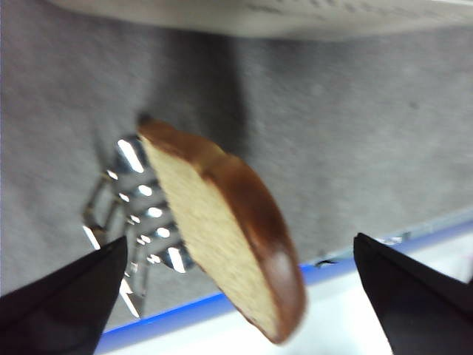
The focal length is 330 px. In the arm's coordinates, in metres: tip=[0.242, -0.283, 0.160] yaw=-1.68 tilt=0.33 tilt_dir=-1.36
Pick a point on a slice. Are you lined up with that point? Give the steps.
Slice: at (222, 230)
Where the gripper would land: (226, 232)
Error right in the picture ≈ 0.001 m
Error up in the picture ≈ -0.004 m
Picture right, in the arm's axes = (cos(yaw), sin(yaw)) = (cos(-1.68), sin(-1.68)) = (-0.109, -0.994)
Picture up, in the arm's axes = (-sin(yaw), cos(yaw)) = (0.994, -0.109)
Move = error right × picture right + error up × picture up = 0.001 × (-0.109, -0.994) + (-0.004) × (0.994, -0.109) = (-0.004, -0.001) m
New position = tip + move = (0.242, -0.283) + (-0.004, -0.001) = (0.238, -0.284) m
Length of the move = √((-0.004)² + (-0.001)²) = 0.004 m
Lined up (within 0.02 m)? 0.004 < 0.02, so yes
